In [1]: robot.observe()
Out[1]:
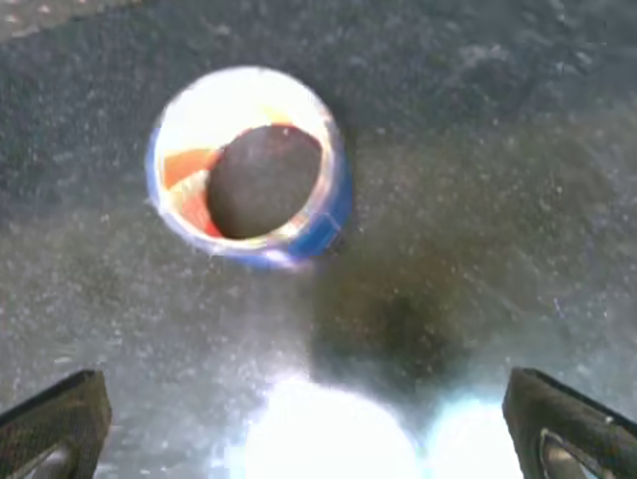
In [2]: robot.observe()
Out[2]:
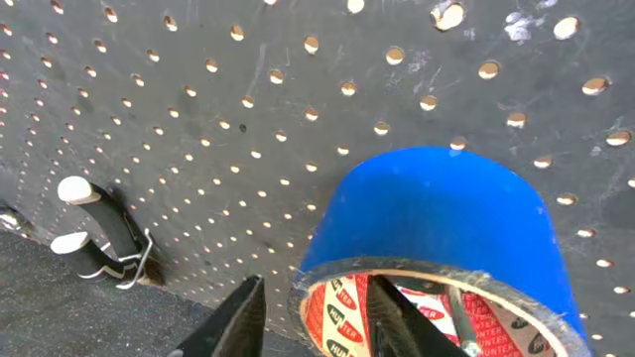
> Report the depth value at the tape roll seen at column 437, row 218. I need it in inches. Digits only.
3.3
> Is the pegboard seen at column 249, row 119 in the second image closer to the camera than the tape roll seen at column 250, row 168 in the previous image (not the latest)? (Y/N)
Y
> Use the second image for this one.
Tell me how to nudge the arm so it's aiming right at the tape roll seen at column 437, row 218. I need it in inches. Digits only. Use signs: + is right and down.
(1.2, -1.0)
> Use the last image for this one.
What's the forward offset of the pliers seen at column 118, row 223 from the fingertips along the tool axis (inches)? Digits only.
4.3
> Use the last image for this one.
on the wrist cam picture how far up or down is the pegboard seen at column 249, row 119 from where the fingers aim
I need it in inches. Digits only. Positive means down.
-1.3
